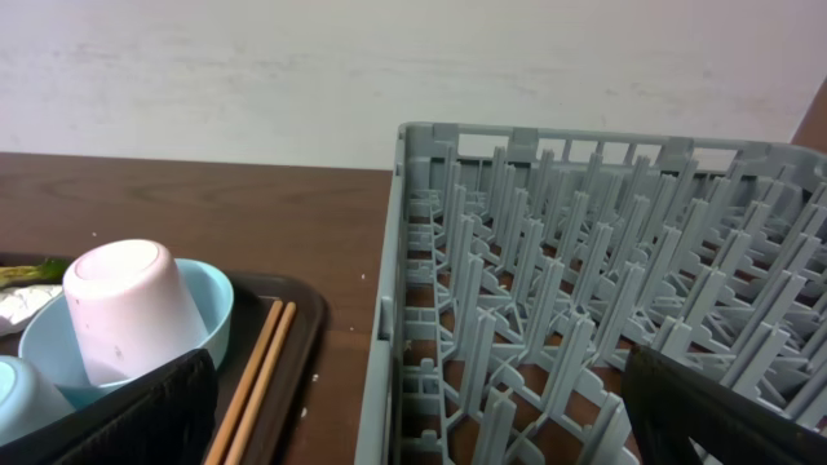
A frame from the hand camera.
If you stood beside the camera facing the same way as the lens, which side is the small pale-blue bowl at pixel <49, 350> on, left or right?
left

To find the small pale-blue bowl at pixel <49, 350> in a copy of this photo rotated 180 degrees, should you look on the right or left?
right

